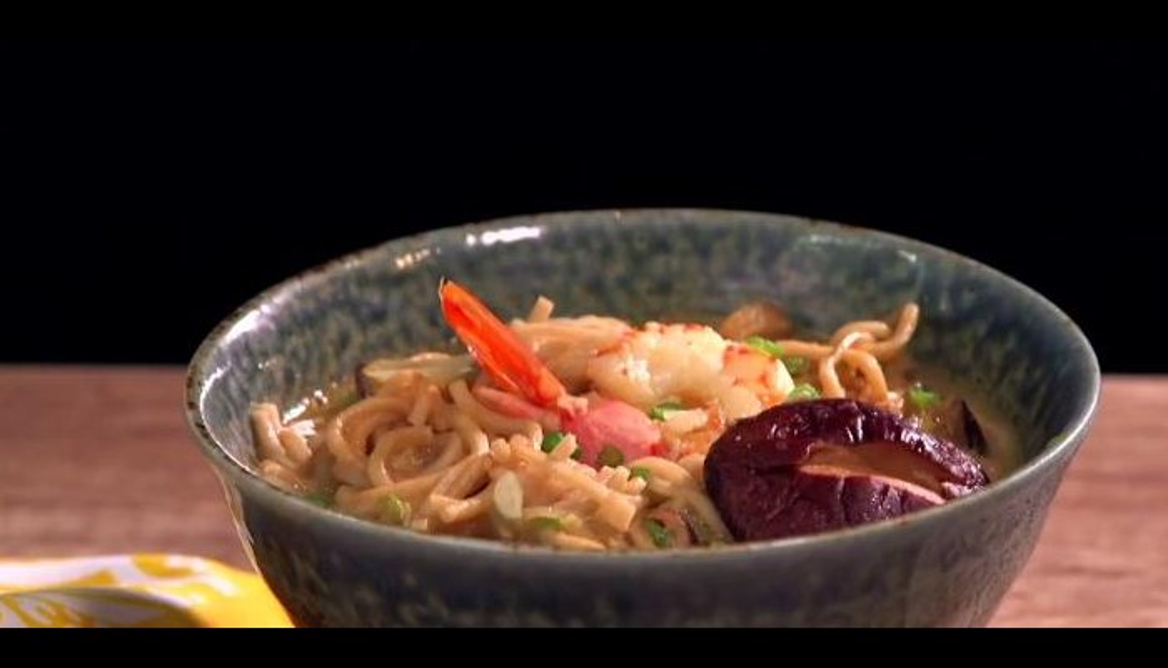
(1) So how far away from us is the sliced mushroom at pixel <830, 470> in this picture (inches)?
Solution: Roughly 20.9 in.
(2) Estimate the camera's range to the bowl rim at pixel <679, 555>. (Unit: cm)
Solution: Around 48.1 cm.
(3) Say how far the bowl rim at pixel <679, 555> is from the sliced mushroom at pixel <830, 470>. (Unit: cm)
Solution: Somewhere around 6.0 cm.
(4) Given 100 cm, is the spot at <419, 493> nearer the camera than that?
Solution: yep
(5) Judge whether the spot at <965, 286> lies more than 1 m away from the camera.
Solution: nope
